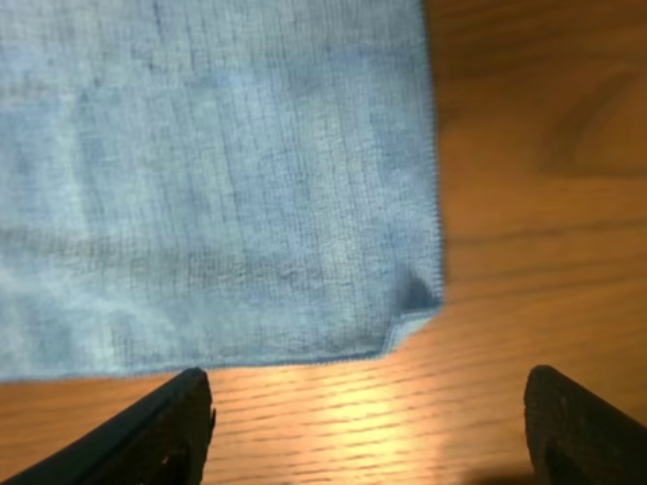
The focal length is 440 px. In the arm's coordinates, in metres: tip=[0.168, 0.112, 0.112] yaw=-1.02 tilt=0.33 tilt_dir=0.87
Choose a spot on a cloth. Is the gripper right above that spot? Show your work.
Cloth: at (188, 213)
Going straight down, the gripper lands at: (391, 281)
Offset right in the picture: about -0.105 m
Offset up in the picture: about 0.034 m
Picture right, in the arm's axes = (cos(yaw), sin(yaw)) = (cos(-1.02), sin(-1.02)) = (0.523, -0.852)
Picture up, in the arm's axes = (-sin(yaw), cos(yaw)) = (0.852, 0.523)
Move = offset right * picture right + offset up * picture up = -0.105 * (0.523, -0.852) + 0.034 * (0.852, 0.523) = (-0.026, 0.107) m
Goal = tip + move = (0.168, 0.112) + (-0.026, 0.107) = (0.142, 0.219) m
Length of the move = sqrt((-0.026)^2 + 0.107^2) = 0.110 m
Lined up (within 0.02 m)? 0.110 >= 0.02, so no
